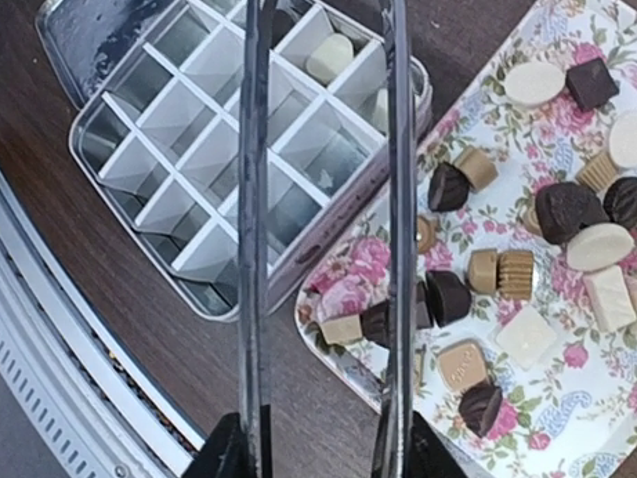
Which way must you shift to be aligned with the chocolate at (626,202): left or right?
(A) left
(B) right
B

How far from the tips of my gripper is the pink floral tray at (574,416)?
(A) 132mm
(B) 210mm
(C) 83mm
B

How far is the chocolate at (626,202) beyond where the jaws currently end, along the gripper axis?
(A) 268mm
(B) 138mm
(C) 518mm
B

